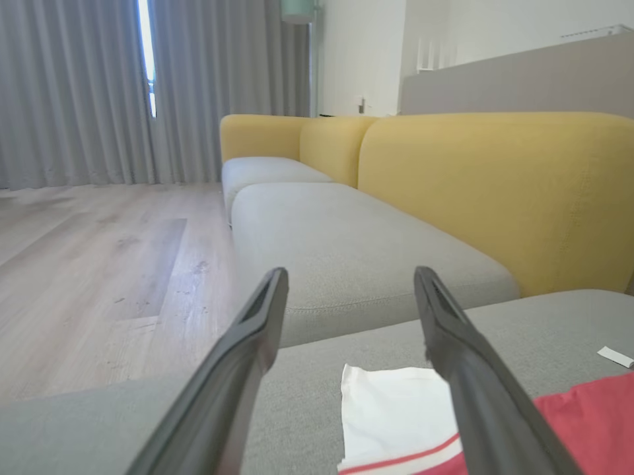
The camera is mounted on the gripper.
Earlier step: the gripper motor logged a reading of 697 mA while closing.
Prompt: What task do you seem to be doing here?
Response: You seem to be about to pick up or handle the fabric lying on the seat.

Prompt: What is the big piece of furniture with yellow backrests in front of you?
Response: It is a sofa with grey seat cushions.

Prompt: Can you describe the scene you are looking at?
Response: You are looking along a grey and yellow sofa in a room with a light wood floor and grey curtains. Two dark gripper fingers reach in from the bottom, above a red and white piece of fabric lying on the grey seat.

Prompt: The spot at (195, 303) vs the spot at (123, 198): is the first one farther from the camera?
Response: No.

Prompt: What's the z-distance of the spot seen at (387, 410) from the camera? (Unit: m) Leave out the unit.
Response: 0.27

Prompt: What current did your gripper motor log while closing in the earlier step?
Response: The gripper motor logged 697 mA.

